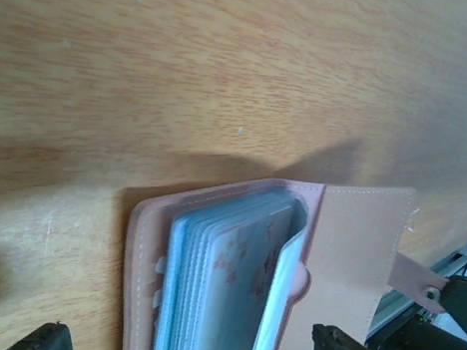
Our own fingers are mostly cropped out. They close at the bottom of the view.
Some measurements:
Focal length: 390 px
Query: my fingertips and the card holder @ x=355, y=222: how far apart (inches)?
Result: approximately 4.8 inches
